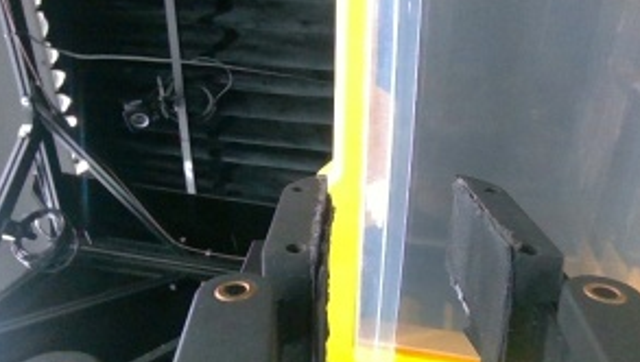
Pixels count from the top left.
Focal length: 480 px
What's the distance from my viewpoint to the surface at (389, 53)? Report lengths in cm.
Somewhere near 11.0 cm.
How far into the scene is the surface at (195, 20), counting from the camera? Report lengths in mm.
Estimated at 1986 mm.
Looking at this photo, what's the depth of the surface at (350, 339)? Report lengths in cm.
The depth is 15.0 cm.
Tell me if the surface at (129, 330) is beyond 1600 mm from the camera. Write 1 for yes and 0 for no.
0
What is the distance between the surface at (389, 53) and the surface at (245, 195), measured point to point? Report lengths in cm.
About 222.4 cm apart.
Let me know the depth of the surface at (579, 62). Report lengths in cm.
Approximately 10.8 cm.
